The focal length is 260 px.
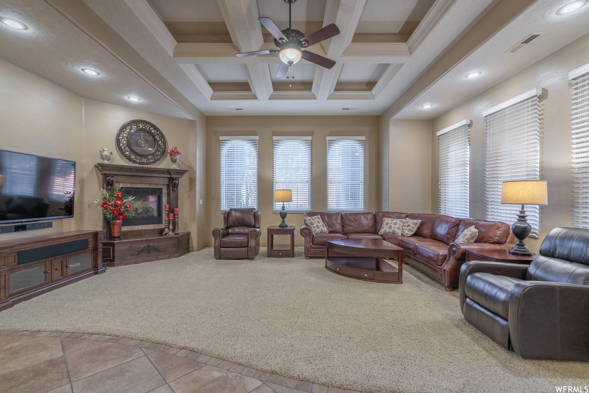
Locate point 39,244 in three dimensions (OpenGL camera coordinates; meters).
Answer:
(-3.19, -0.60, -3.26)

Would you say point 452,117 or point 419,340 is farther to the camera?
point 452,117

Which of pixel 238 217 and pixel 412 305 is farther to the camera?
pixel 238 217

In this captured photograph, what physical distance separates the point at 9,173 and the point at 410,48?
18.1 ft

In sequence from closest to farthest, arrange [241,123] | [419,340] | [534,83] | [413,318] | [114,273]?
[419,340] < [413,318] < [534,83] < [114,273] < [241,123]

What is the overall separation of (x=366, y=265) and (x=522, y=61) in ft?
11.1

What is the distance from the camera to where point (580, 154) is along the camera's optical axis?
277 centimetres

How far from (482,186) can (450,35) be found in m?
2.38

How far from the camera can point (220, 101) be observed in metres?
5.43

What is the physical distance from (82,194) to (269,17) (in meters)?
4.29

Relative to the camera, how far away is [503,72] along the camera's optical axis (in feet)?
11.6

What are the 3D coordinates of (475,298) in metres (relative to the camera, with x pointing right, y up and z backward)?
(1.61, -0.90, -2.31)

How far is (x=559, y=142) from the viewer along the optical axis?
3.01 meters

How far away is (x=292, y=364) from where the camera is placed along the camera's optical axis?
186 cm

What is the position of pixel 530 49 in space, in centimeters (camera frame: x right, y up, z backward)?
(271, 169, -298)

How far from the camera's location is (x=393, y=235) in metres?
5.11

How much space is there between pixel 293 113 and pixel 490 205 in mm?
4325

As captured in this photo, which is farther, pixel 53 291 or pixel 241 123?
pixel 241 123

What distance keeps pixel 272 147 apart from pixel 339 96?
6.51ft

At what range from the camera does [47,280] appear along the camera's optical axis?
3.36 metres

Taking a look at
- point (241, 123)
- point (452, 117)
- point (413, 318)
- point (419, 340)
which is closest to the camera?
point (419, 340)

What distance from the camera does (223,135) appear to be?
638 centimetres

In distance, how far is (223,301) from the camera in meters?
3.03
